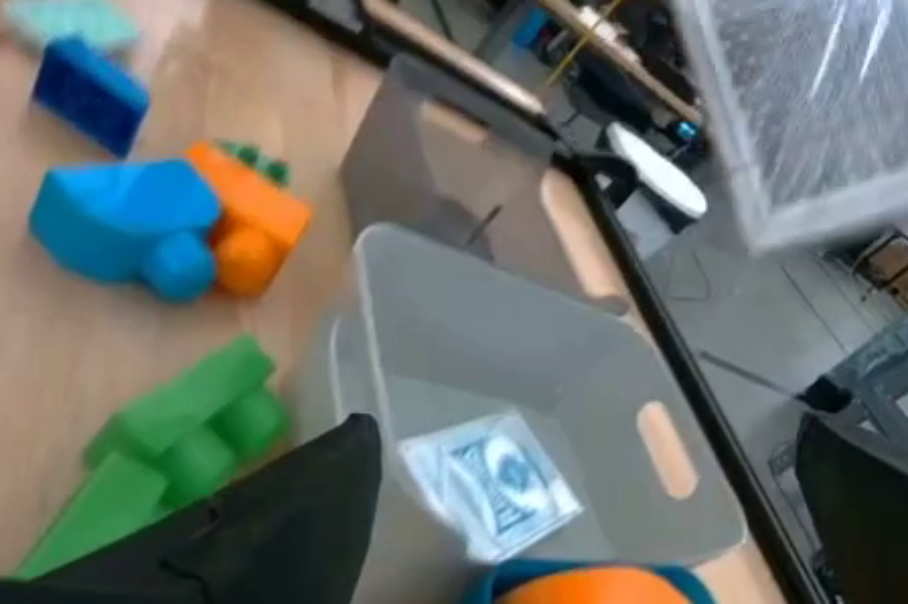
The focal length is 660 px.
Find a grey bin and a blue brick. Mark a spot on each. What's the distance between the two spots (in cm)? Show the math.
Grey bin: pixel (450, 345), depth: about 33.8 cm
Blue brick: pixel (86, 90), depth: about 30.0 cm
Offset across the image: about 20.3 cm
Depth offset = 33.8 - 30.0 = 3.8 cm
Distance = sqrt(offset across the image^2 + depth offset^2) = sqrt(20.3^2 + 3.8^2) = 20.7 cm
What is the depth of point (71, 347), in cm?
24.1
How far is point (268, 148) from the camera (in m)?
0.403
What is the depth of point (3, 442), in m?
0.206
